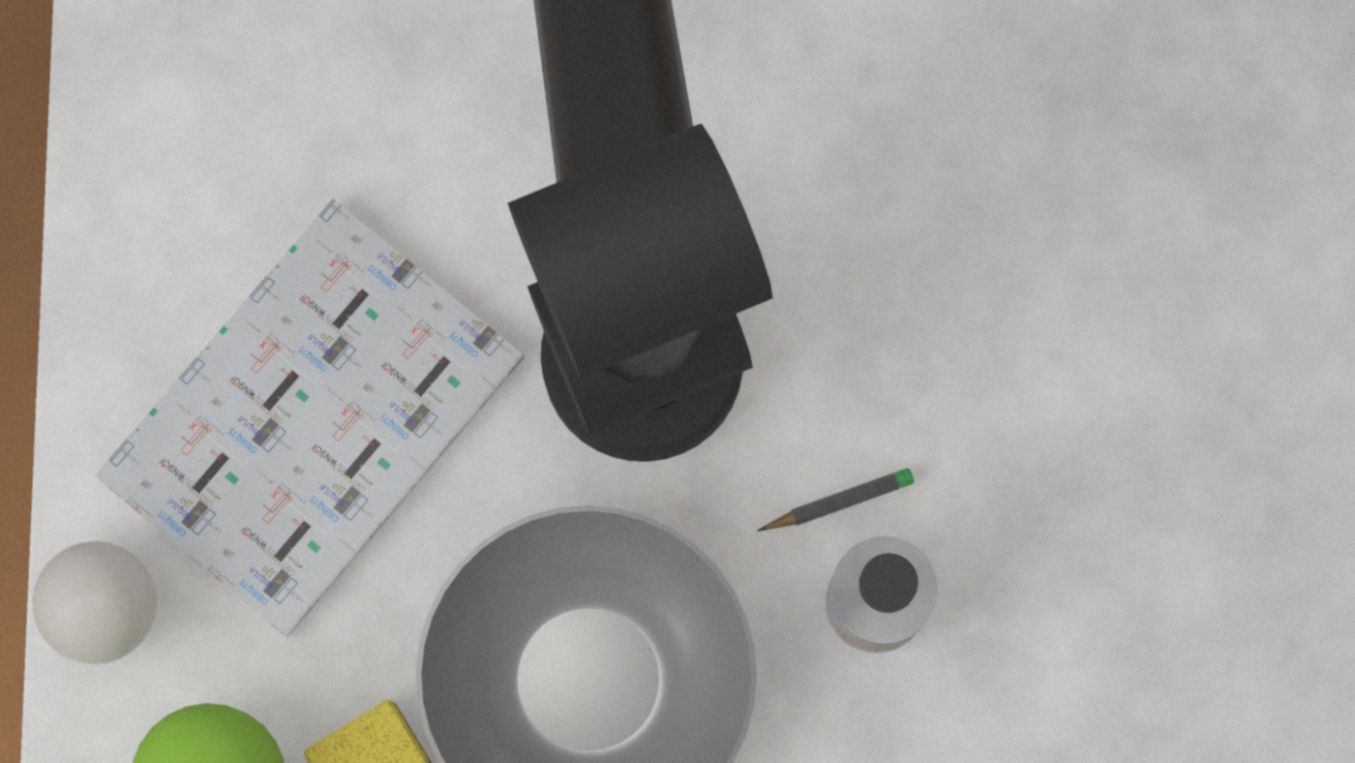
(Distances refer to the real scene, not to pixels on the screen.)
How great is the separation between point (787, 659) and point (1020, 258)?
26.1 cm

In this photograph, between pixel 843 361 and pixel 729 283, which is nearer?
pixel 729 283

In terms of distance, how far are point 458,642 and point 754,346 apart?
234mm

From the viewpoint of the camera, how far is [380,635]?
1.801 metres

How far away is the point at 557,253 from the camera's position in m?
1.407

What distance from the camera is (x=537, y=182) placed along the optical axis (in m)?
1.840

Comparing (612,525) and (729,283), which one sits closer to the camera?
(729,283)

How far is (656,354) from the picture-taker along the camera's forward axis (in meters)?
1.566

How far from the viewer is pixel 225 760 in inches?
67.59

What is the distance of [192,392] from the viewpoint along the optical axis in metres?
1.809

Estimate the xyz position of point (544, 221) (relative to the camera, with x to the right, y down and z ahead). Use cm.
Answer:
(-5.8, -6.9, 141.5)

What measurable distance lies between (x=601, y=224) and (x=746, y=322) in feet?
1.395

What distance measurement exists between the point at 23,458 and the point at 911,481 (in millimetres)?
1023

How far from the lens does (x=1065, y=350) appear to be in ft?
5.983

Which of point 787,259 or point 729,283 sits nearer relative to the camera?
point 729,283

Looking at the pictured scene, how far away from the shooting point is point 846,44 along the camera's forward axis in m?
1.851

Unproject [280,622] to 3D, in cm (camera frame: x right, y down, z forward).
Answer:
(-21.8, 13.2, 179.0)
